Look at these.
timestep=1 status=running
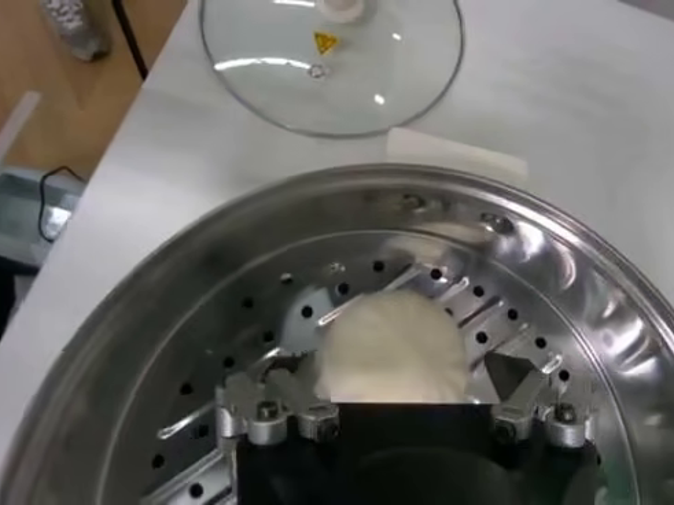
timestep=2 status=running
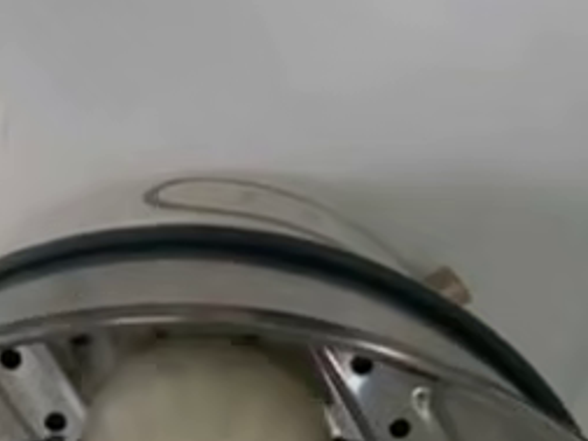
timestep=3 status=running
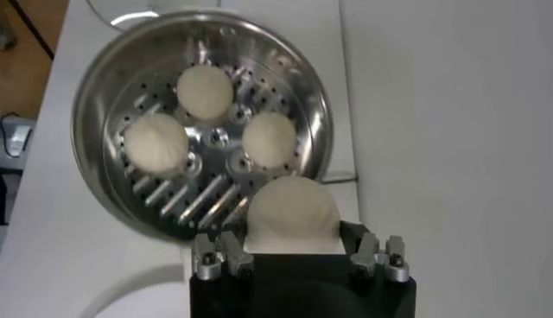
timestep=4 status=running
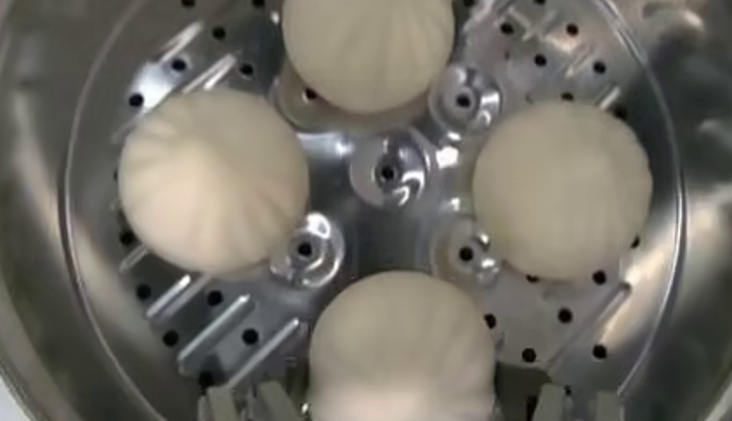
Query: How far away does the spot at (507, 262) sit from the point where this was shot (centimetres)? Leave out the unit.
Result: 25.5
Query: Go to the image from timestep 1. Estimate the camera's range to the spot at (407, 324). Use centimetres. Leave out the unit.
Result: 23.6
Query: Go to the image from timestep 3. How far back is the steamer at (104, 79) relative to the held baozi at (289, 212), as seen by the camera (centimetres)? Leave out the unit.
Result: 10.5
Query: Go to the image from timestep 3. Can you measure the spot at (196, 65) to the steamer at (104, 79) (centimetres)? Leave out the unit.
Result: 11.2
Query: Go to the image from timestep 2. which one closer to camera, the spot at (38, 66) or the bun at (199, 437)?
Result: bun at (199, 437)
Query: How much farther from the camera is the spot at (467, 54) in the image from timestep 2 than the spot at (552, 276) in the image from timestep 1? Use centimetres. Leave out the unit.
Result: 14.1
